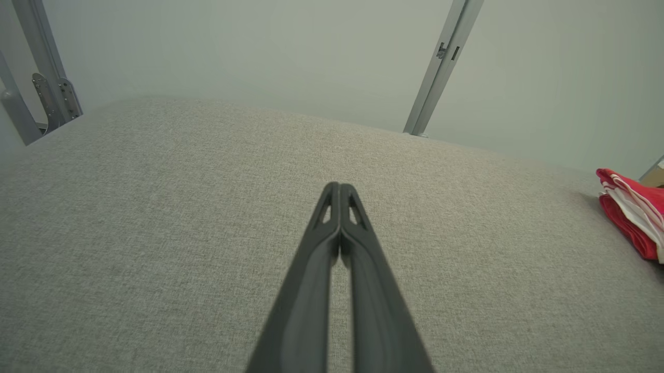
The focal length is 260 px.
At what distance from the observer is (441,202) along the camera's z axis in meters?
0.283

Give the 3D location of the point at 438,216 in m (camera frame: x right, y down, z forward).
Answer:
(0.109, 0.037, 0.262)

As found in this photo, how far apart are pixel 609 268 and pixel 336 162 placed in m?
0.314

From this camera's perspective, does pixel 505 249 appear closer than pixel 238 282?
No

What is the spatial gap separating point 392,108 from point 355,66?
162 millimetres

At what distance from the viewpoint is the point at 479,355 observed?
0.167 m

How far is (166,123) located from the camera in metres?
0.305

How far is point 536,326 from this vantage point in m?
0.189

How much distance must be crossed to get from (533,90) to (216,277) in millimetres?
874

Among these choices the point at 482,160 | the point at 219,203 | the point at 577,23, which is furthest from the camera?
the point at 577,23

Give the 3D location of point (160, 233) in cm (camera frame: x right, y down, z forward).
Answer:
(-12.8, 3.9, 18.7)

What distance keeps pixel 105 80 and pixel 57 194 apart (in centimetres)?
51.9

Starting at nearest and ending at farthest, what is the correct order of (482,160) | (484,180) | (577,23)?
(484,180) → (482,160) → (577,23)

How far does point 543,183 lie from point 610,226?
9.5 cm

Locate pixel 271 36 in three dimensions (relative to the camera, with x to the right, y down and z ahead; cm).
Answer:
(-13.1, -31.5, 54.7)

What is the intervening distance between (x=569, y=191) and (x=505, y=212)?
0.179 meters

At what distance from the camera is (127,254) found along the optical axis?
170 millimetres

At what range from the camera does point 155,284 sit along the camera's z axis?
0.160 metres

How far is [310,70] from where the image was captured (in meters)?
0.611

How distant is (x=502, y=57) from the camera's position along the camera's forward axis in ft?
2.081

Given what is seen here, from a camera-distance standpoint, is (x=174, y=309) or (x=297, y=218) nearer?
(x=174, y=309)

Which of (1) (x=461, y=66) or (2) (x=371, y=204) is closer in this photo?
(2) (x=371, y=204)

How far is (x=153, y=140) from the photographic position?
0.274m
